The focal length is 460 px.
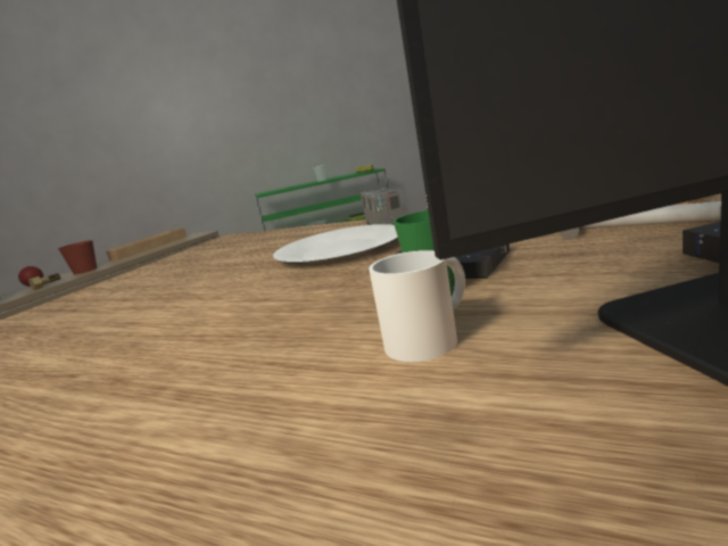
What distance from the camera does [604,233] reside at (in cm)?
65.7

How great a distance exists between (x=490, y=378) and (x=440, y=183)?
0.539 feet

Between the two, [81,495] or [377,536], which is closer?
[377,536]

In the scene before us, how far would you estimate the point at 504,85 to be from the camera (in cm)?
26.5

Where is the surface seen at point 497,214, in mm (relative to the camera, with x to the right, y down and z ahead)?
(83, -36, 283)

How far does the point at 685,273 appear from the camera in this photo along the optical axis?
1.542 ft

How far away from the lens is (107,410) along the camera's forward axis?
16.59 inches

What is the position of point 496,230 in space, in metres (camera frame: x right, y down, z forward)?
(0.083, -0.027, 0.286)

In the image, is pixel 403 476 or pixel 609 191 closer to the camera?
pixel 403 476

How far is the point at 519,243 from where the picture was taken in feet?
2.262

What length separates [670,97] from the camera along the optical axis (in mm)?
286

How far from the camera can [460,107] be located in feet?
0.863

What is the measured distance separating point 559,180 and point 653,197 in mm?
72

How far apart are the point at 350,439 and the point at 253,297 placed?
1.353 ft

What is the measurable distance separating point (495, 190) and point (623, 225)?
0.491 m

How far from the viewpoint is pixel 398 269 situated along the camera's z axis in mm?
441

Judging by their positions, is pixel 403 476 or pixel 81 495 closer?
pixel 403 476
